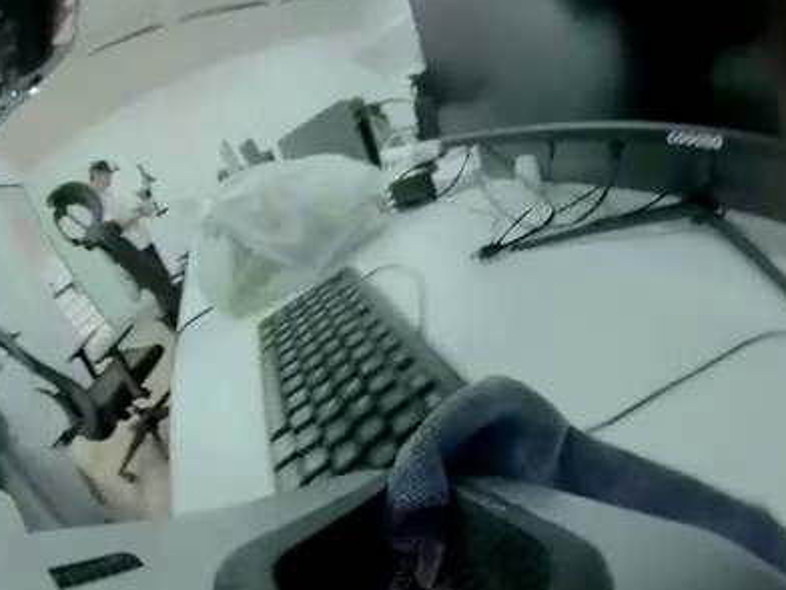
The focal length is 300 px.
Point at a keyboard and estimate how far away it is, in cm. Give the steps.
Location: (351, 378)
Endpoints: (270, 448), (401, 317)
Size in the image = sqrt((401 - 270)^2 + (448 - 317)^2) = 185 px
Physical size ≈ 14.0 cm
Distance = focal length * physical size / size in the image = 300 * 14.0 / 185 = 22.7 cm
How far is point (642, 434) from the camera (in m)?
0.14
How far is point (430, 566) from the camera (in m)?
0.09
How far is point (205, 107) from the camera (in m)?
2.73
